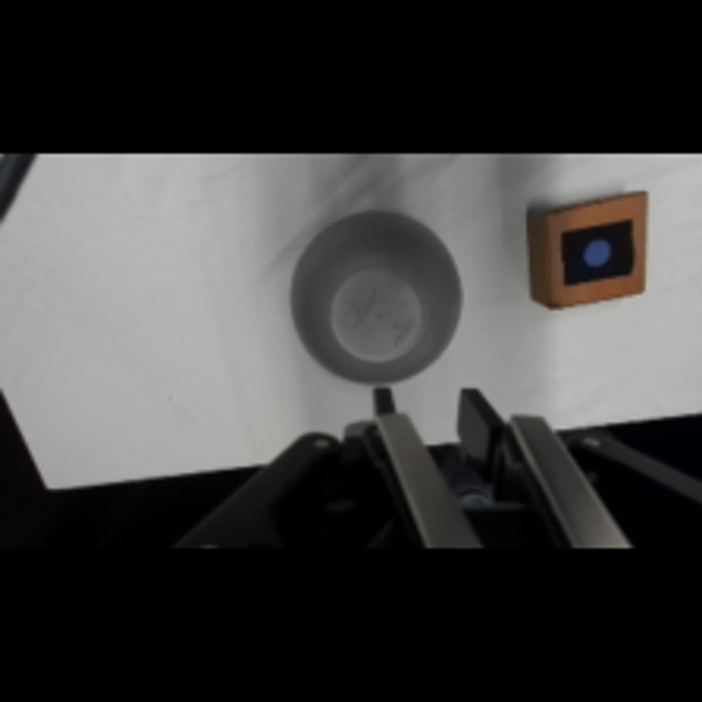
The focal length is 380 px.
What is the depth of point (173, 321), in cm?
40.4
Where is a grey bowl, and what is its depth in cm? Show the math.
Pixel: (377, 299)
Edges: (318, 239), (437, 359)
Apparent size = sqrt((437 - 318)^2 + (359 - 239)^2) = 169 px
Actual size: about 16.4 cm
Distance = focal length * actual size / apparent size = 380 * 16.4 / 169 = 36.9 cm
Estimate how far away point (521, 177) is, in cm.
35.4
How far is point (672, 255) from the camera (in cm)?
37.5
